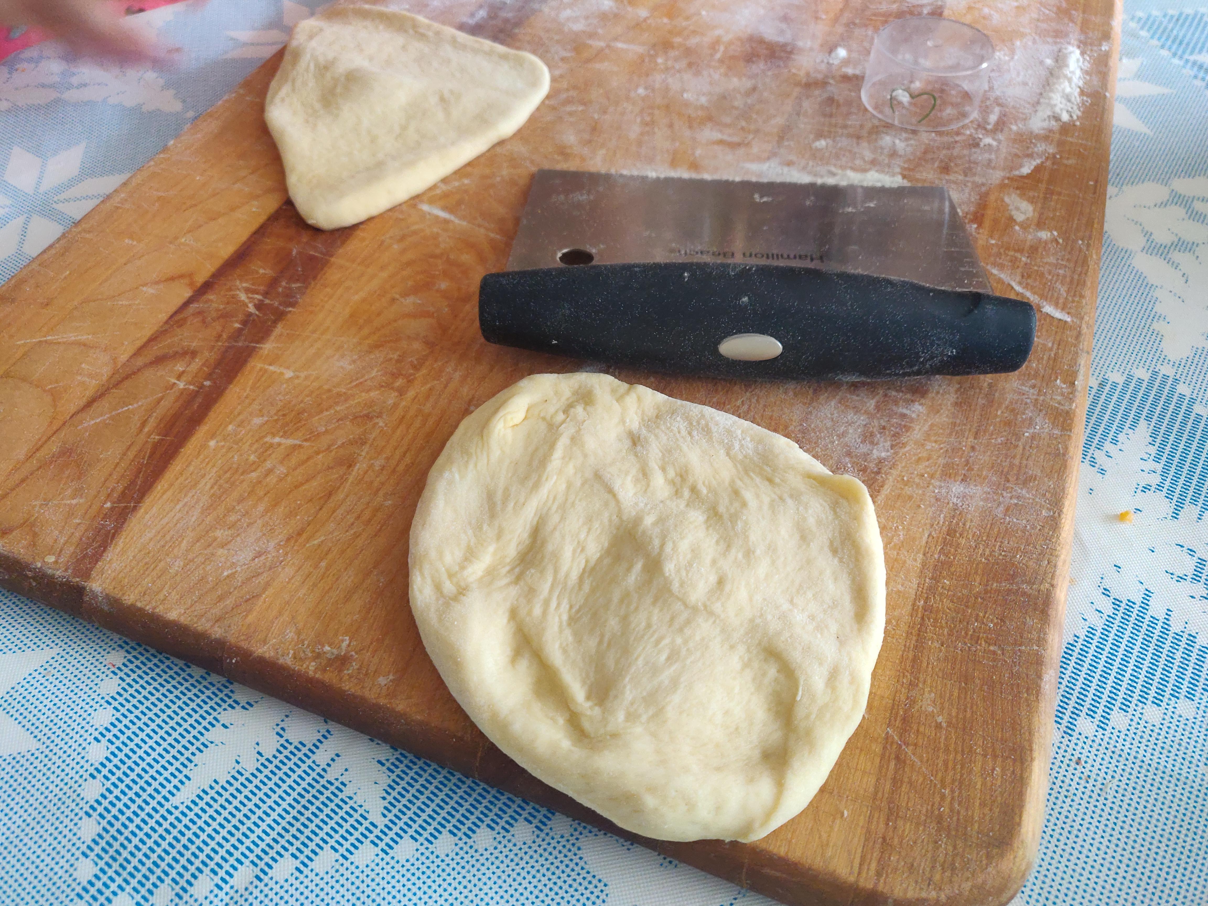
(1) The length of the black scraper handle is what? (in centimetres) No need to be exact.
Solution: 15 cm.
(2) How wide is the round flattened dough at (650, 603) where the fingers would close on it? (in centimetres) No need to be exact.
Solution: 12 cm.
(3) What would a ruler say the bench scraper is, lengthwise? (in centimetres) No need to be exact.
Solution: 15 cm.
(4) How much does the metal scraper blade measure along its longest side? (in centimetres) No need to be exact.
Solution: 14 cm.
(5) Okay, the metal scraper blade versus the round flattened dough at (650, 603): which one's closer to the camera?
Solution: The round flattened dough.
